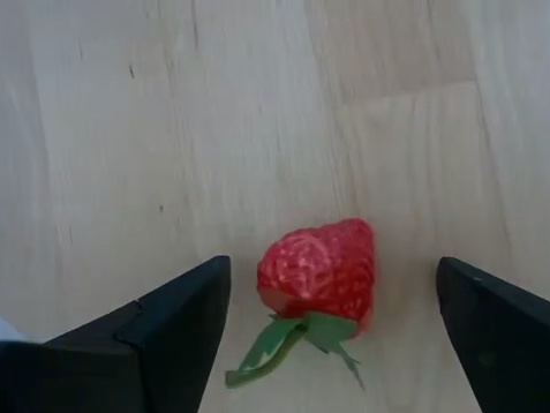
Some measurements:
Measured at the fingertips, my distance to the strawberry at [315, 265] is 2 centimetres.
